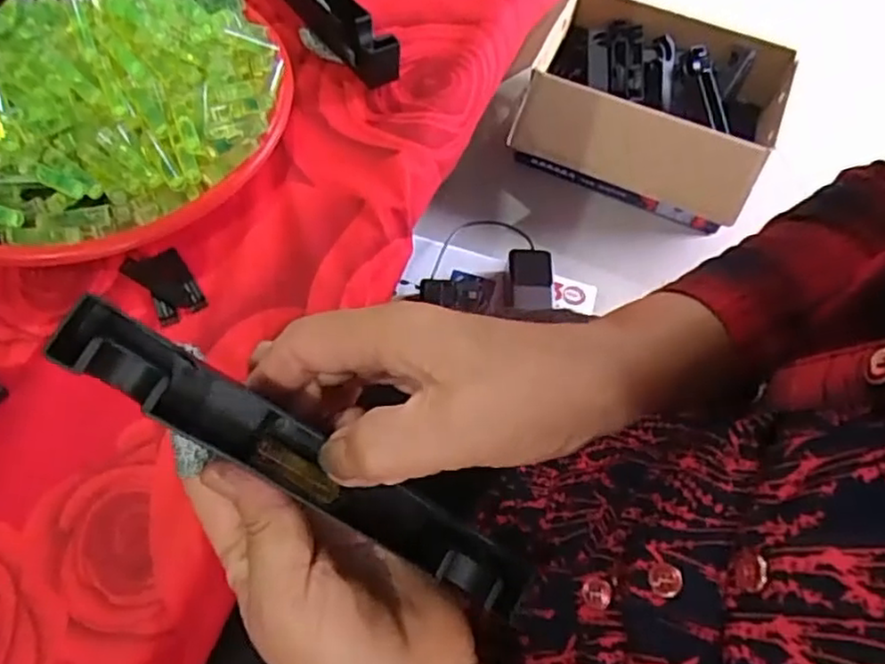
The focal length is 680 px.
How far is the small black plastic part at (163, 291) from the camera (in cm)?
38.2
